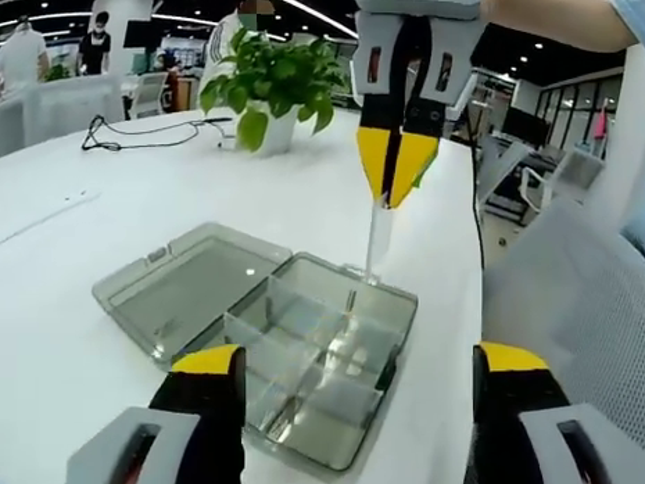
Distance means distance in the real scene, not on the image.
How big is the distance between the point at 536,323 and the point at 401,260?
18.8 cm

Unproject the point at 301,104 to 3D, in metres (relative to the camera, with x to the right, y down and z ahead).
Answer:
(-0.054, -0.312, 0.618)

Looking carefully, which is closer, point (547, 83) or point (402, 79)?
point (402, 79)

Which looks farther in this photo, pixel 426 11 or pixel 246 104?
pixel 246 104

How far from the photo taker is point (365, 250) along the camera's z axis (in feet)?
1.230

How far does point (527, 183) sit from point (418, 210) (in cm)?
226.0

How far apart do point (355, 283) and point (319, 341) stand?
59 millimetres

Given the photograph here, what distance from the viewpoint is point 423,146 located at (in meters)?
0.149

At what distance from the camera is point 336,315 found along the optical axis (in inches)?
10.44

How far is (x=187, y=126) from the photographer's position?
0.830 metres

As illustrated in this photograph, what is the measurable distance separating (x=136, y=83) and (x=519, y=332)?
3381mm

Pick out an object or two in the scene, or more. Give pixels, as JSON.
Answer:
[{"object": "box", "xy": [323, 359]}]

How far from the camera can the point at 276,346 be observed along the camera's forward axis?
6.63 inches

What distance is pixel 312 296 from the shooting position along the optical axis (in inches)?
10.78

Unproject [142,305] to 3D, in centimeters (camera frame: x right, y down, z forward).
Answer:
(-14.6, 5.3, 19.9)

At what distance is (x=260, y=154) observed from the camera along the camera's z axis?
64.6cm

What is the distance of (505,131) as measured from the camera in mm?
2734

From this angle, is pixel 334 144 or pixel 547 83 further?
pixel 547 83
